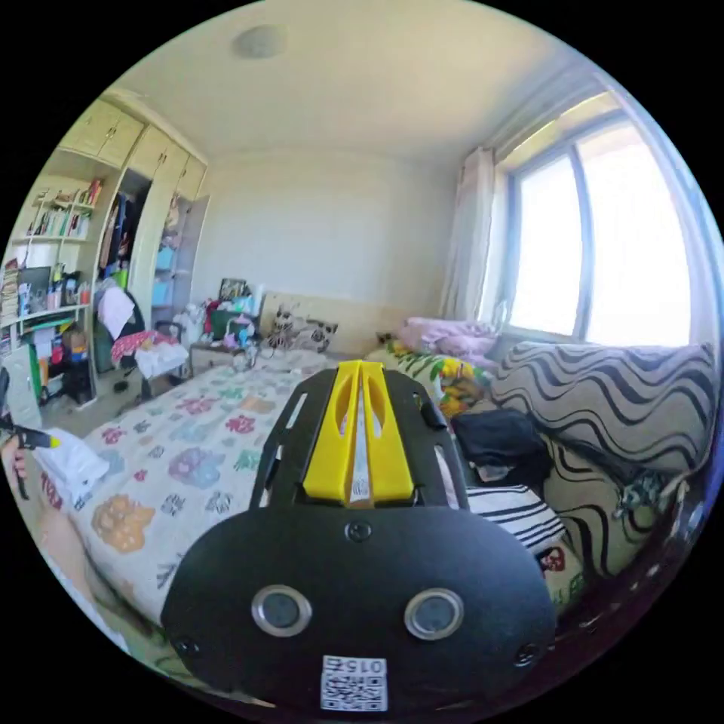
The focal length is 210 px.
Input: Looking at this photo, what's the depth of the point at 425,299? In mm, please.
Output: The point at 425,299 sits about 2271 millimeters away.
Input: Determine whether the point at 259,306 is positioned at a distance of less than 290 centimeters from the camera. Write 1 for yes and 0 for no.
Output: 1
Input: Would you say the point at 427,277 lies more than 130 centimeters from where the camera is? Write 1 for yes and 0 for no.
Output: 1
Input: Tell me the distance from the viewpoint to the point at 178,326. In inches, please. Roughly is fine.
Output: About 60 inches from the camera.
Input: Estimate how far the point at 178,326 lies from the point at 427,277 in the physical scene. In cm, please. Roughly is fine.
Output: Just about 263 centimeters.
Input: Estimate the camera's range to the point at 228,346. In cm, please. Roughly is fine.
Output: Depth: 185 centimeters.
